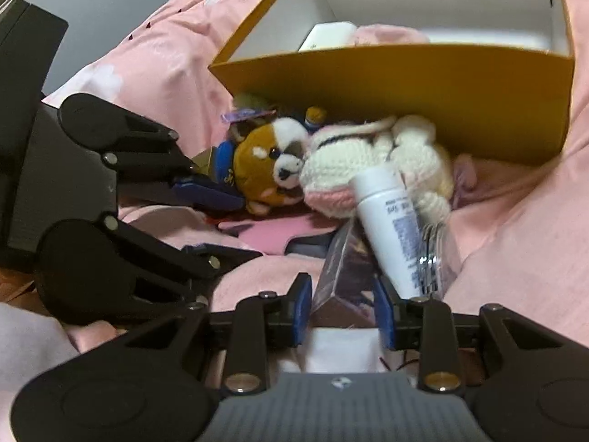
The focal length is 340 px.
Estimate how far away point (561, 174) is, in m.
0.19
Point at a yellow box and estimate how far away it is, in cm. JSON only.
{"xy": [418, 97], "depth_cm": 22.7}
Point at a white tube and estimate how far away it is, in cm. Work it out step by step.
Pixel: (389, 225)
Edges: (369, 243), (419, 223)
Span in the image = √((419 − 369)² + (243 − 223)²) = 54 px
Actual span ≈ 2.9 cm
Depth = focal length × actual span ÷ span in the image = 340 × 2.9 ÷ 54 = 18.3 cm
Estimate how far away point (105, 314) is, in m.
0.11
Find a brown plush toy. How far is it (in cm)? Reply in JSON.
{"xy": [268, 161], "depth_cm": 23.5}
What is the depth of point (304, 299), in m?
0.11
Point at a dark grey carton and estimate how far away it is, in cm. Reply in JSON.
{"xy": [344, 279], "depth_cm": 16.0}
